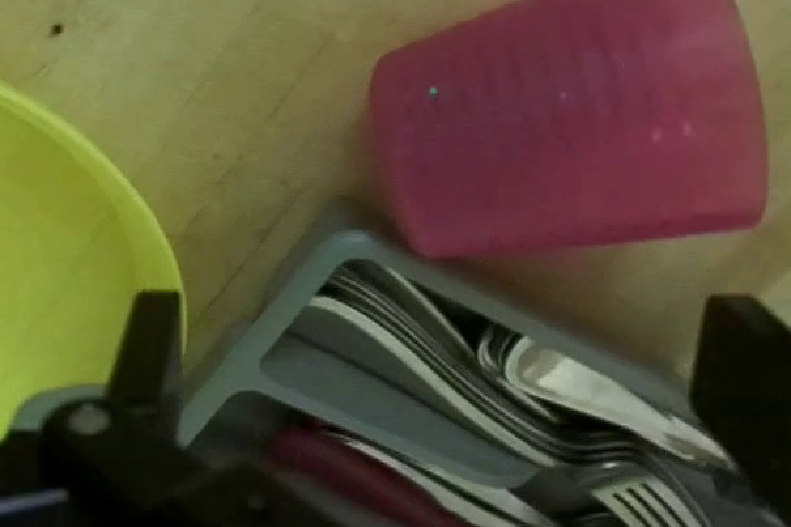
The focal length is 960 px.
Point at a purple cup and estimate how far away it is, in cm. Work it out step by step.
Position in the image: (575, 107)
Edge pixels: (384, 194), (756, 70)
Apparent size = √((756 - 384)² + (194 - 70)²) = 392 px
Physical size ≈ 8.6 cm
Depth = focal length × physical size / apparent size = 960 × 8.6 / 392 = 21.1 cm
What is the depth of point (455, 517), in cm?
36.7
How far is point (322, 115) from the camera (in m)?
0.286
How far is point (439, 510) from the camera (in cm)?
36.6
